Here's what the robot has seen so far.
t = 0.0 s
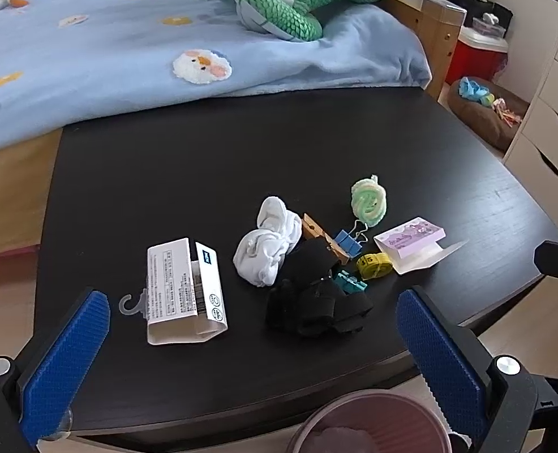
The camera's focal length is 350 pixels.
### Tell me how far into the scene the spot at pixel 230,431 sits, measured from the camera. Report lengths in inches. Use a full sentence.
The scene depth at the spot at pixel 230,431 is 18.6 in.

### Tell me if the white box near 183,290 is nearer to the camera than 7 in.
no

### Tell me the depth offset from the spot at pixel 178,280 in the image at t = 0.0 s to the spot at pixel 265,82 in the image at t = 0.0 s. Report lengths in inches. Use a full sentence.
The spot at pixel 265,82 in the image at t = 0.0 s is more remote from the camera than the spot at pixel 178,280 in the image at t = 0.0 s by 9.4 in.

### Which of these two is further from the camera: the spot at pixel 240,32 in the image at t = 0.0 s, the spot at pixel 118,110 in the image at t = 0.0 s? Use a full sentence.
Checking the spot at pixel 240,32 in the image at t = 0.0 s against the spot at pixel 118,110 in the image at t = 0.0 s, the farther from the camera turns out to be the spot at pixel 240,32 in the image at t = 0.0 s.

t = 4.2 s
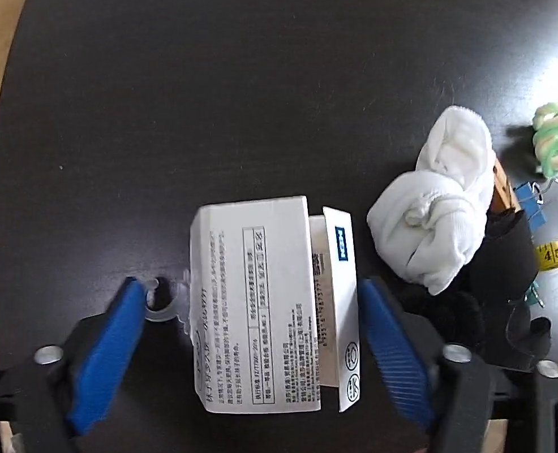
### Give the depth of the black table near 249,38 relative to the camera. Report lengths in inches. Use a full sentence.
Relative to the camera, the black table near 249,38 sits at a depth of 6.1 in.

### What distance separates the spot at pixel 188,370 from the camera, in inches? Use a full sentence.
The distance between the lens and the spot at pixel 188,370 is 5.0 in.

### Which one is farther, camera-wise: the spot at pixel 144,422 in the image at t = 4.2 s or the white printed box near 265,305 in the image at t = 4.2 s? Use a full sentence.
Given the spot at pixel 144,422 in the image at t = 4.2 s and the white printed box near 265,305 in the image at t = 4.2 s, the farther one from the lens is the spot at pixel 144,422 in the image at t = 4.2 s.

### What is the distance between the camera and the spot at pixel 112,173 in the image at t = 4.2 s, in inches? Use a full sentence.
The spot at pixel 112,173 in the image at t = 4.2 s sits 5.3 in from the camera.

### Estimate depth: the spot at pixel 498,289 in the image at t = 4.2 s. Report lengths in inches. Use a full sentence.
Relative to the camera, the spot at pixel 498,289 in the image at t = 4.2 s sits at a depth of 4.9 in.

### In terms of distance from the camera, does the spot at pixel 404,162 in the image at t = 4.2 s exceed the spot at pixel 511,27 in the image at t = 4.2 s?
no

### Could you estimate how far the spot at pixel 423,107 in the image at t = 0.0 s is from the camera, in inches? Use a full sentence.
The z-distance from the camera to the spot at pixel 423,107 in the image at t = 0.0 s is 20.1 in.

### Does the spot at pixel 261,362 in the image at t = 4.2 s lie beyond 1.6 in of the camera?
yes

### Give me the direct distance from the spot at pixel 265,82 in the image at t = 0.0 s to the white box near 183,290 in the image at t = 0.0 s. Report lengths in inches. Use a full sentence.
The distance from the spot at pixel 265,82 in the image at t = 0.0 s to the white box near 183,290 in the image at t = 0.0 s is 13.8 in.

